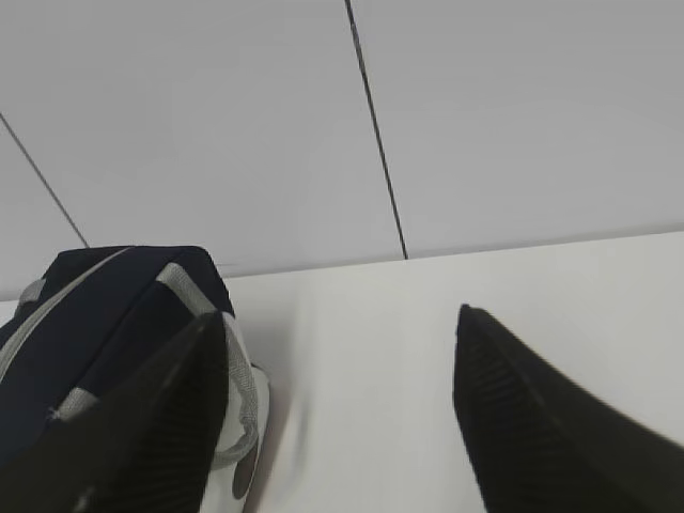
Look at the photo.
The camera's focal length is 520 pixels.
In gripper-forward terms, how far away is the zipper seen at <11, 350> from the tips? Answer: about 16.7 cm
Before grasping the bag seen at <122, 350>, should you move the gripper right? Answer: no
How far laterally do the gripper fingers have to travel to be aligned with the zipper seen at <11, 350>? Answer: left: 19.5 cm
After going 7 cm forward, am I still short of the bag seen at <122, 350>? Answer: yes
